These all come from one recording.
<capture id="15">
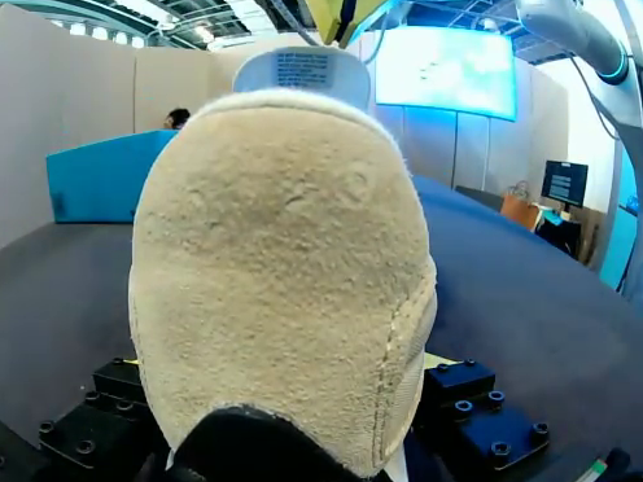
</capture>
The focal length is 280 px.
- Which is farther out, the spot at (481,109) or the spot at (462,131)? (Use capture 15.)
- The spot at (462,131)
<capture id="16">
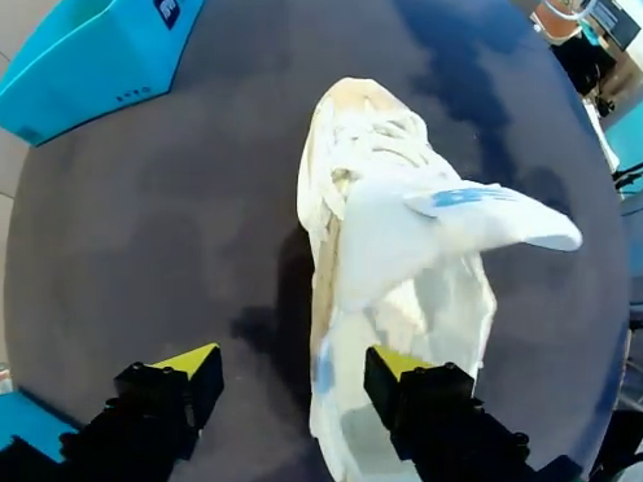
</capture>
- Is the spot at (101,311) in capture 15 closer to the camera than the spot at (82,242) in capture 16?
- Yes
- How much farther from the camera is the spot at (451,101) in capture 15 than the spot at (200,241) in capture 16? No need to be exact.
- 1.4m
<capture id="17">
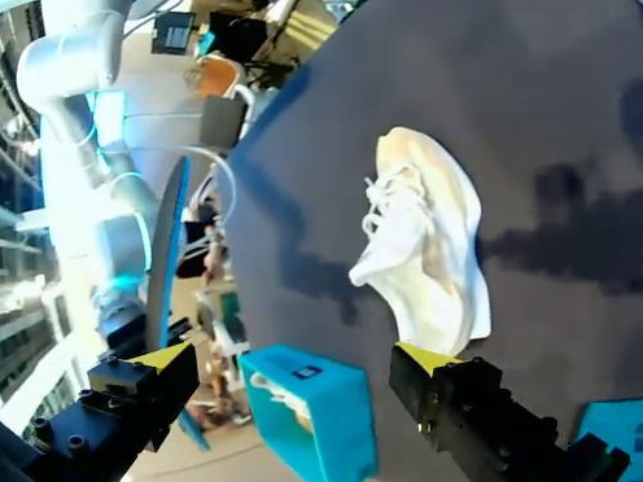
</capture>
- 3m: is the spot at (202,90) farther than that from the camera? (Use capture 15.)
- No
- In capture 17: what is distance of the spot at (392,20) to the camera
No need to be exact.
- Around 0.3m
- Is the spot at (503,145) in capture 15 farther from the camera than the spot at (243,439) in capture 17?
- No
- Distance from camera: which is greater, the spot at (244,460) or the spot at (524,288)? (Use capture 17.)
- The spot at (244,460)
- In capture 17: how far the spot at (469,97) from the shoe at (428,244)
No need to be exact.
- Around 0.2m
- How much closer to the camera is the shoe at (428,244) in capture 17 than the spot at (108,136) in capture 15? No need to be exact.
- 1.3m
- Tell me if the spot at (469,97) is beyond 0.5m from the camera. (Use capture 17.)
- No
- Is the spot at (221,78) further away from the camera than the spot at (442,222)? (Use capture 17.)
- Yes
